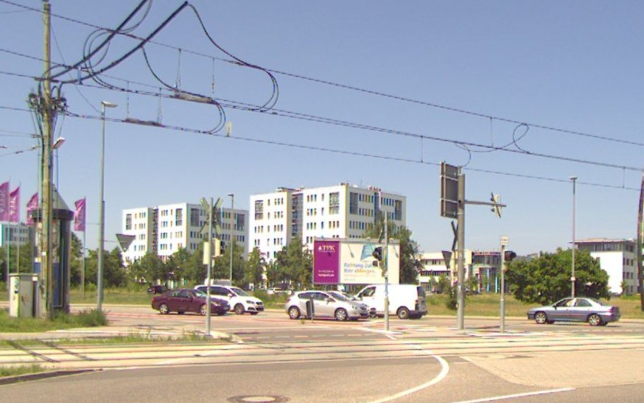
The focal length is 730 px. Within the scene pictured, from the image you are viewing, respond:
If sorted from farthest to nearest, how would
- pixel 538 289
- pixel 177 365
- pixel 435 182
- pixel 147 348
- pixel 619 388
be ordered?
pixel 538 289 > pixel 435 182 > pixel 147 348 > pixel 177 365 > pixel 619 388

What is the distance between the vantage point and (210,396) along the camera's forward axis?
30.4 ft

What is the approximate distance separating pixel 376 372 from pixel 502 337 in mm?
11167

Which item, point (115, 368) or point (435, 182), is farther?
point (435, 182)

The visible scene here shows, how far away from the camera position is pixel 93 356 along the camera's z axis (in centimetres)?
1446

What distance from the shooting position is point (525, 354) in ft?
53.2

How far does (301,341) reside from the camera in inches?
758

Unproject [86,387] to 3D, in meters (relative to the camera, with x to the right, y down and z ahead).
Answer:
(-3.34, 2.52, 9.96)

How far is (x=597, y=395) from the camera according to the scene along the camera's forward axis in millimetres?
9630

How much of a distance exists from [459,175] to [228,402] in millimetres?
23165

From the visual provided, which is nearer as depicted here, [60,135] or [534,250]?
[60,135]

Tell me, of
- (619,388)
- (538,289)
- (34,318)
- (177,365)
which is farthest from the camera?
(538,289)

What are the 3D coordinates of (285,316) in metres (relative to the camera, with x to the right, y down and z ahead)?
(-1.78, 5.30, 34.25)

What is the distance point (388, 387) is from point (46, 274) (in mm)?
17954

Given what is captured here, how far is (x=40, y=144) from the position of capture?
25.1 meters

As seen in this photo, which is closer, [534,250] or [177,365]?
[177,365]

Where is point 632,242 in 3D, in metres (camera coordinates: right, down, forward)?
(1.73, 0.23, 4.10)

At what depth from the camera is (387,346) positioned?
59.1ft

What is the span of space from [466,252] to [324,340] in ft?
39.3

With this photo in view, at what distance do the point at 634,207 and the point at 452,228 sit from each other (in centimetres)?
2680

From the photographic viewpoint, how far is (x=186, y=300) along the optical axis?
4027 cm

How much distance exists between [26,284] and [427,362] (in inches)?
695

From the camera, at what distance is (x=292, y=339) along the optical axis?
783 inches
